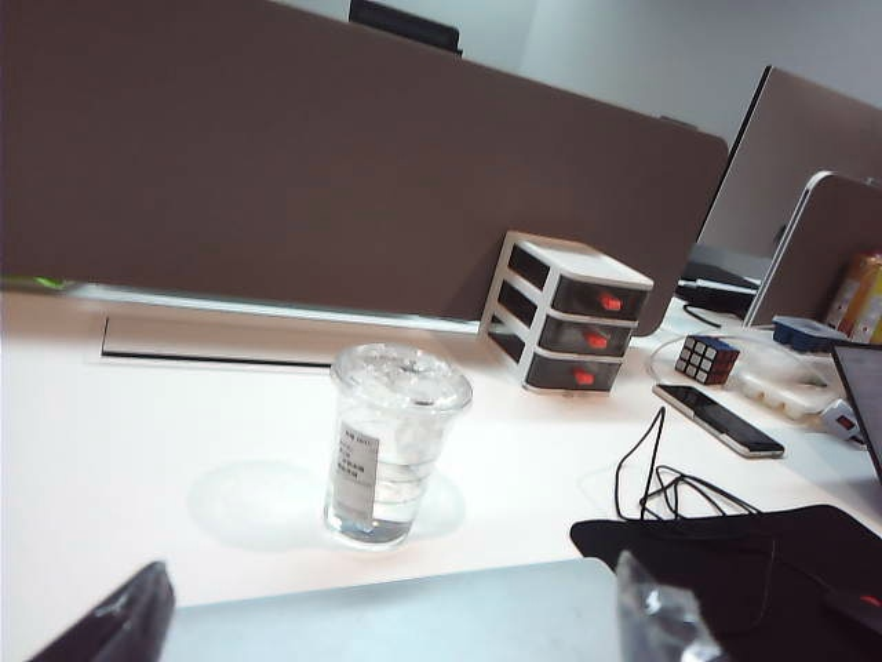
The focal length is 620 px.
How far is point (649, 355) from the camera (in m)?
1.006
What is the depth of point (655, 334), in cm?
112.1
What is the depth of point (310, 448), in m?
0.520
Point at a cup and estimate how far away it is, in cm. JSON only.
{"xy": [400, 393], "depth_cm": 38.9}
